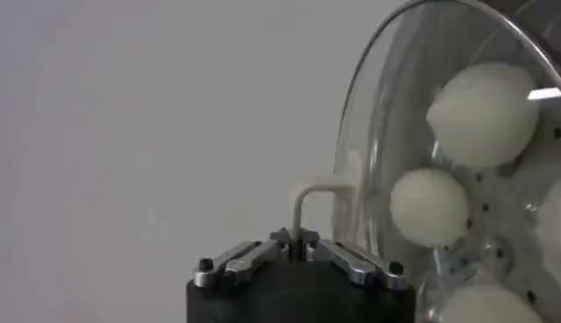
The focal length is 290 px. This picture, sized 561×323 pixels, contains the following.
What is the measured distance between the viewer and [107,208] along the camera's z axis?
0.523 m

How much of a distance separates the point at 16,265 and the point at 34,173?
182 mm

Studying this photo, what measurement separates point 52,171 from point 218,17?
0.397 meters

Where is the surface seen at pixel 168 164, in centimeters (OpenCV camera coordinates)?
(-19.5, 0.5, 51.3)

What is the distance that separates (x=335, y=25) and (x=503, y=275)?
418 millimetres

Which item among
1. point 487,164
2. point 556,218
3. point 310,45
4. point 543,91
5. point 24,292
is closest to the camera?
point 556,218

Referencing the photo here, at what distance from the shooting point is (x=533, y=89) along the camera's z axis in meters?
0.184

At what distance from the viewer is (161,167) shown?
514mm

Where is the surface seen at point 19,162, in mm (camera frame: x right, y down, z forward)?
(-454, 2, 504)

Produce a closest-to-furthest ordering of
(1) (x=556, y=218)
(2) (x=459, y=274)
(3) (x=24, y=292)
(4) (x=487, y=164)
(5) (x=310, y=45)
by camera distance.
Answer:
(1) (x=556, y=218), (4) (x=487, y=164), (2) (x=459, y=274), (5) (x=310, y=45), (3) (x=24, y=292)

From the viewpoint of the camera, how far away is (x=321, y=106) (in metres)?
0.503

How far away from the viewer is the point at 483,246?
235mm

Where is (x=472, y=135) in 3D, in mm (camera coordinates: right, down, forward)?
(135, -18, 200)

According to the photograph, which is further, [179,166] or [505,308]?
[179,166]

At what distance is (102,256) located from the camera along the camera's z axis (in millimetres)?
539

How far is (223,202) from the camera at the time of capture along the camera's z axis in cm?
52.8

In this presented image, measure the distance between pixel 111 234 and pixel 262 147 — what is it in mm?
323

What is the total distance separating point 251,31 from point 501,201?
42.0 centimetres

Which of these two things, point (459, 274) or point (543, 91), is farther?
point (459, 274)

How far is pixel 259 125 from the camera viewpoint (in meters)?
0.506

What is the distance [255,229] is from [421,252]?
30.5cm

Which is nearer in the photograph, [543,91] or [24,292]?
[543,91]

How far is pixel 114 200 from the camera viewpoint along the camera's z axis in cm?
52.1
